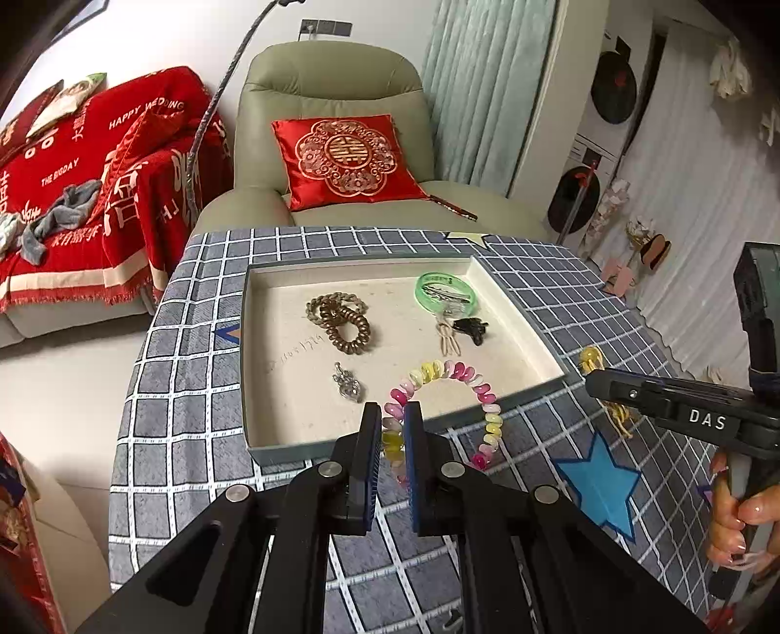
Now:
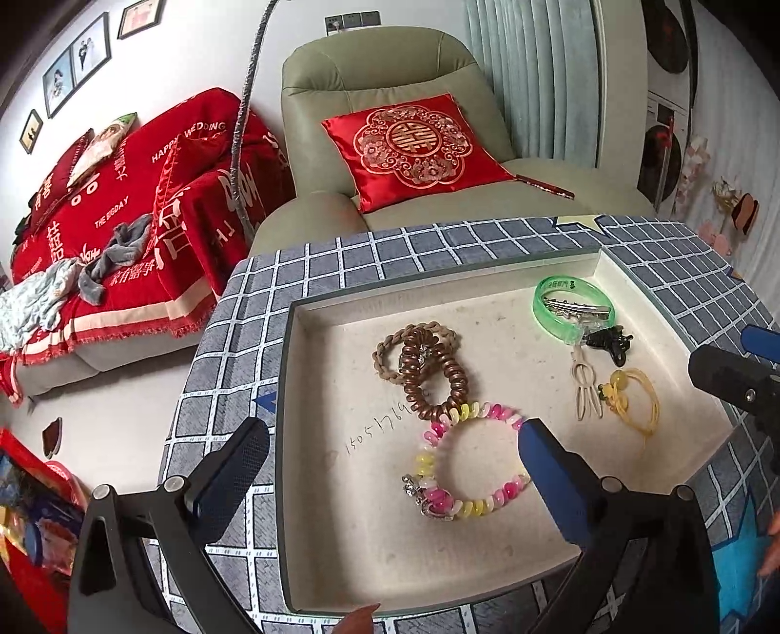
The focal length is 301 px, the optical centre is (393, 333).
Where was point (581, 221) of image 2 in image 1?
[469, 237]
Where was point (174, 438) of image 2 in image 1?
[145, 359]
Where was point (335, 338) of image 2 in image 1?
[273, 296]
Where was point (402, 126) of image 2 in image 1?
[340, 138]
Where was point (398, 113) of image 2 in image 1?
[339, 126]
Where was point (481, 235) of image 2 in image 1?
[385, 239]
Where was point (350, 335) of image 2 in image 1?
[283, 295]
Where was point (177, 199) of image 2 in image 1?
[135, 171]
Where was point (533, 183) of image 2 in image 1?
[443, 204]
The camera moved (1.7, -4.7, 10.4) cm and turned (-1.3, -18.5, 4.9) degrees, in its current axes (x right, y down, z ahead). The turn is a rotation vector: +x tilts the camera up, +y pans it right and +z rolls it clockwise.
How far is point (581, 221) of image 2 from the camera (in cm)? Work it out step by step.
Match in image 1: (469, 237)
Lens distortion: too large to triangulate
Estimated depth ~ 33.8 cm
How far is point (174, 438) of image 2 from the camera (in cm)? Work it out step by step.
Match in image 1: (145, 359)
Lens distortion: too large to triangulate
Estimated depth ~ 18.4 cm
